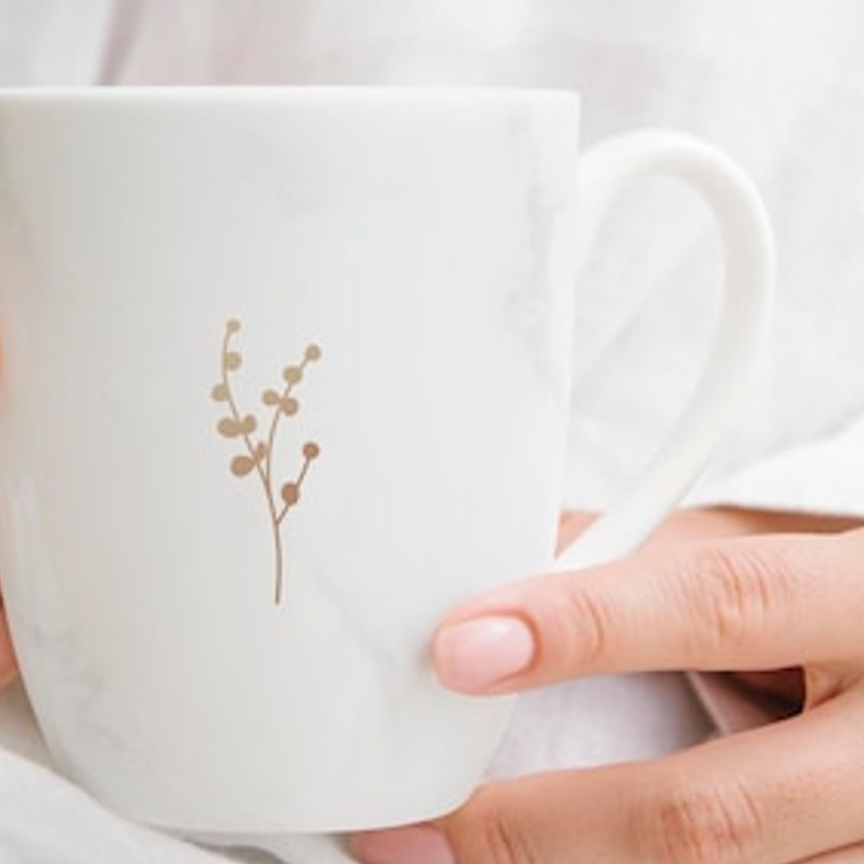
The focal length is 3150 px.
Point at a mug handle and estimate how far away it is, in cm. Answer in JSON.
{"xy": [727, 335], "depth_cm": 47.4}
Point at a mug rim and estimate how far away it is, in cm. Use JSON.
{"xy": [277, 96], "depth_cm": 42.4}
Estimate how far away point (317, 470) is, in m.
0.436
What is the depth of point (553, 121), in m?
0.442
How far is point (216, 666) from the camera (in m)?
0.448
